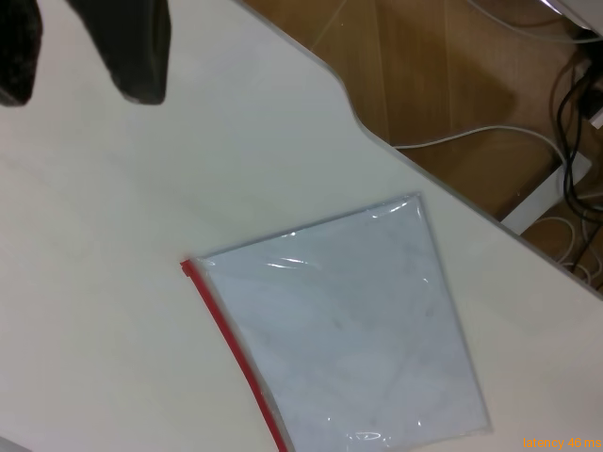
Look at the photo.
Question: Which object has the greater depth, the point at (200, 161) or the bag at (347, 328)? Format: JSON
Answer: {"result": "bag at (347, 328)"}

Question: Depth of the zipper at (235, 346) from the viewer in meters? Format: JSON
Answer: {"result_m": 0.610}

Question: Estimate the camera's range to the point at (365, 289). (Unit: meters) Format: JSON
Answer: {"result_m": 0.569}

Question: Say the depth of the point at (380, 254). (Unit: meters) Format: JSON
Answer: {"result_m": 0.549}

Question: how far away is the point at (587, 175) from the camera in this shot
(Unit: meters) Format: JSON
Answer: {"result_m": 1.464}

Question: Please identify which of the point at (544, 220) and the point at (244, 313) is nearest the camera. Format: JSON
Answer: {"result": "point at (244, 313)"}

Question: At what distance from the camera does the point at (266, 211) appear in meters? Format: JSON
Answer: {"result_m": 0.532}

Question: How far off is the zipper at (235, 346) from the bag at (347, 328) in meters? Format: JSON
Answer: {"result_m": 0.121}

